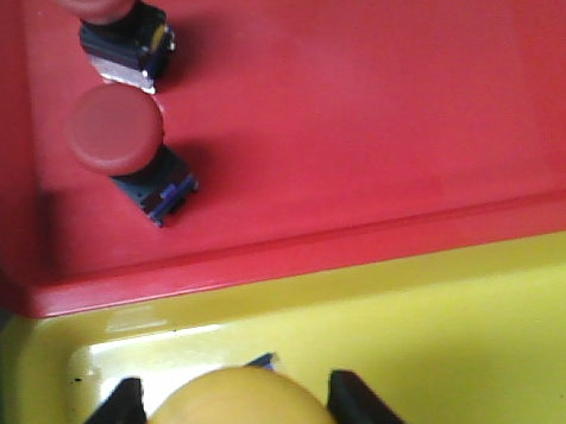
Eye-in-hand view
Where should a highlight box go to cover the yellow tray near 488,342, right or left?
right
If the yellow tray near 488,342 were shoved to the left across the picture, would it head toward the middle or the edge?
the middle
